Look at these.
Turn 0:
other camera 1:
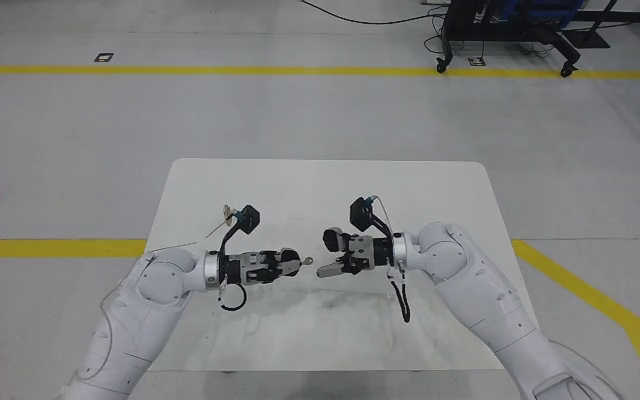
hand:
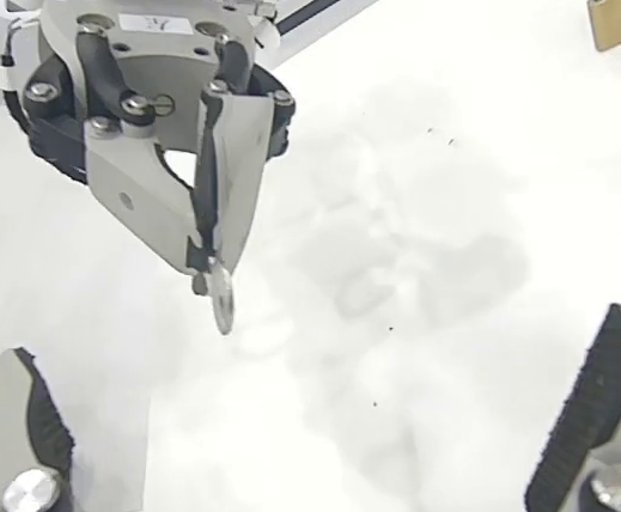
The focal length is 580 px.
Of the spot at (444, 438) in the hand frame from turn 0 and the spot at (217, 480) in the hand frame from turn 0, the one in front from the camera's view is the spot at (444, 438) in the hand frame from turn 0.
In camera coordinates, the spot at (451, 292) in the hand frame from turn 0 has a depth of thirty-one centimetres.
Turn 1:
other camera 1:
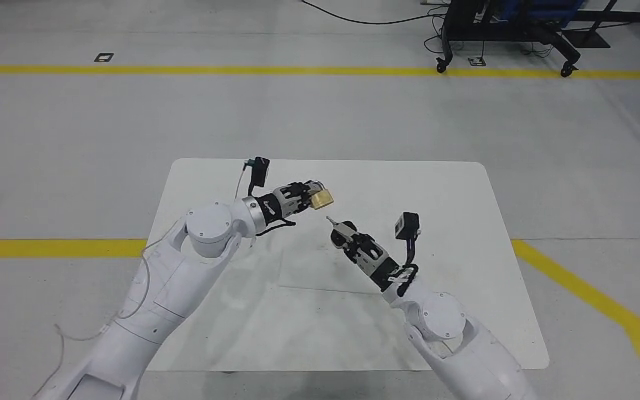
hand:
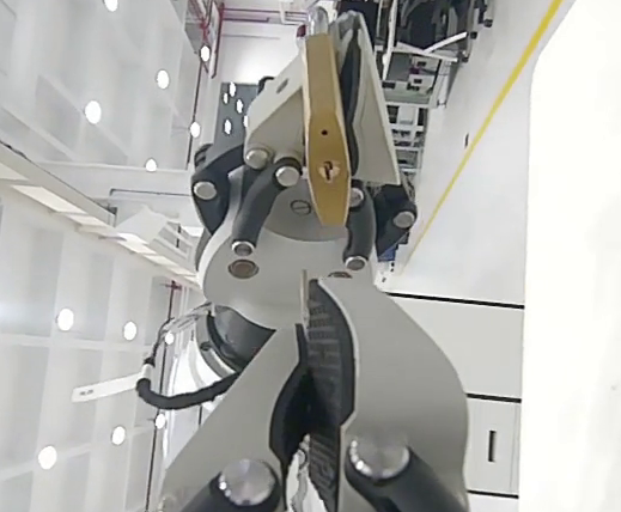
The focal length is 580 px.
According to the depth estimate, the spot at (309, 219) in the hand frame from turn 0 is forty-one centimetres from the camera.
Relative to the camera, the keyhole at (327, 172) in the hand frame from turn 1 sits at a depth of seventeen centimetres.
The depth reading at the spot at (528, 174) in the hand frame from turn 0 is thirty-three centimetres.
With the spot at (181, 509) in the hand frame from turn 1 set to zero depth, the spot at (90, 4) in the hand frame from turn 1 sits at four hundred eighty-one centimetres.
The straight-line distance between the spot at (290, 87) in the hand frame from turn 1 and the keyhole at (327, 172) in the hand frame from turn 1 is three centimetres.
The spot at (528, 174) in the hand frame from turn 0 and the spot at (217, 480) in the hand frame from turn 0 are twenty-five centimetres apart.
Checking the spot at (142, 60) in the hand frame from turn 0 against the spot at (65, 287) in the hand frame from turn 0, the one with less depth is the spot at (142, 60) in the hand frame from turn 0.
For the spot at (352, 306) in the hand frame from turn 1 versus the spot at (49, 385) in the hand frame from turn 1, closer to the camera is the spot at (352, 306) in the hand frame from turn 1.
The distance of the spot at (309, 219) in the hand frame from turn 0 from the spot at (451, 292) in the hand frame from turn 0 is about thirteen centimetres.
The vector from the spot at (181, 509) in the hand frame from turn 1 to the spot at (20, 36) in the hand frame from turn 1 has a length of four hundred sixty-two centimetres.
